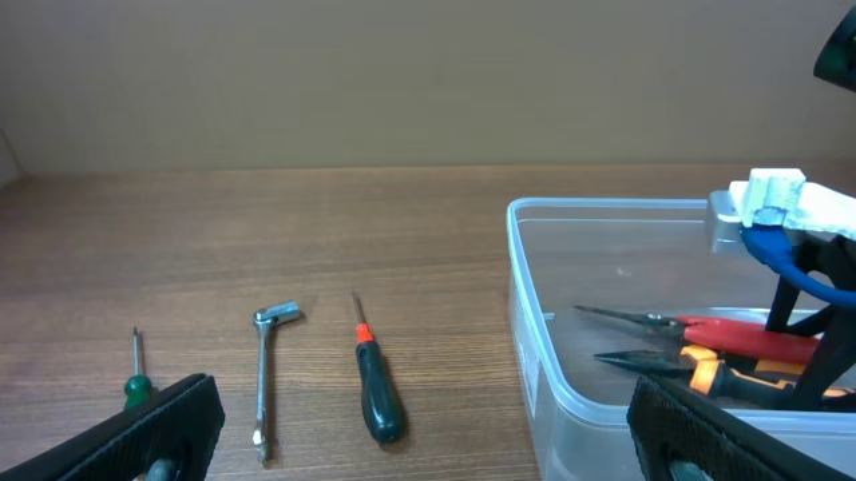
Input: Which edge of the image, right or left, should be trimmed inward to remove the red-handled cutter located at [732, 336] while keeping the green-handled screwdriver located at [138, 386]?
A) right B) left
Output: A
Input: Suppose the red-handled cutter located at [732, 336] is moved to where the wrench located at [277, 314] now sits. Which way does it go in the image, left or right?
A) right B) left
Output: B
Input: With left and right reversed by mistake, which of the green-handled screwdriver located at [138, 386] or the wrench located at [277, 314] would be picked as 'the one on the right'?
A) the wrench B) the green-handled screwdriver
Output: B
